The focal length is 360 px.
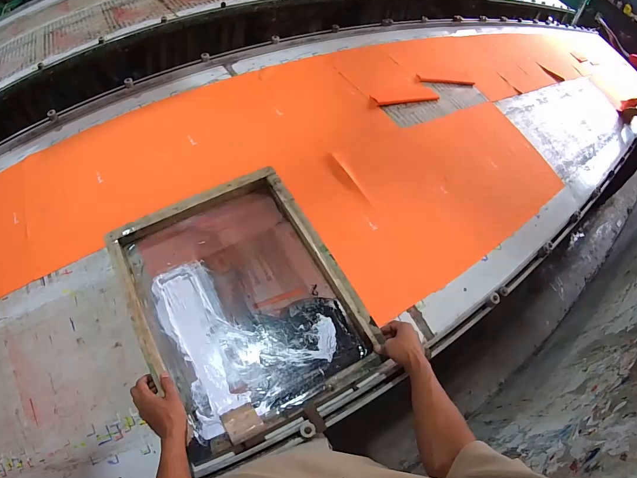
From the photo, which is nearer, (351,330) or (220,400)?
(220,400)

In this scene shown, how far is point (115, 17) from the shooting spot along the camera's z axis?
1347 millimetres

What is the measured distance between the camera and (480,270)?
92.2 cm

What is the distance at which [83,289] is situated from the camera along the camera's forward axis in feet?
2.325

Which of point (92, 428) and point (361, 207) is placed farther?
point (361, 207)

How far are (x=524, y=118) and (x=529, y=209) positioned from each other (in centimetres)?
50.7

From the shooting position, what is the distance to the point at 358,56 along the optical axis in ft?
4.339

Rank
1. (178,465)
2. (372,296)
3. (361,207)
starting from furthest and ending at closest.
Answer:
(361,207) > (372,296) > (178,465)

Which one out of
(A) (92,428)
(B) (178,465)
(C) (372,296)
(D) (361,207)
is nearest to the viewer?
(B) (178,465)

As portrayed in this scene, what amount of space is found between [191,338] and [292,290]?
247mm

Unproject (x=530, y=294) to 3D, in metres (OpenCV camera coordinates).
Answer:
(1.192, 0.291, 1.750)

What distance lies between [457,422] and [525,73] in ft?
6.009

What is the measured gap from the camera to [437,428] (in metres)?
0.446

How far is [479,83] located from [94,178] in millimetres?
1528

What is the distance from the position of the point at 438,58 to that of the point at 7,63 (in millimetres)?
2068

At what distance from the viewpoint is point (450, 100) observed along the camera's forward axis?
1267 millimetres

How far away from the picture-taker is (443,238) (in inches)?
38.32

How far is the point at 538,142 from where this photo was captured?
1.282 meters

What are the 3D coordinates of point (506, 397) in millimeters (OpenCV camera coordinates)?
(819, 646, 1275)

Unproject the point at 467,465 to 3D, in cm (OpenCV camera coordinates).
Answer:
(16.7, 23.1, 30.3)

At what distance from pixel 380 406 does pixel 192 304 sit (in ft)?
4.503

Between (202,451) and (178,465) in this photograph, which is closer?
(178,465)

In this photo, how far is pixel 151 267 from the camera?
30.47 inches
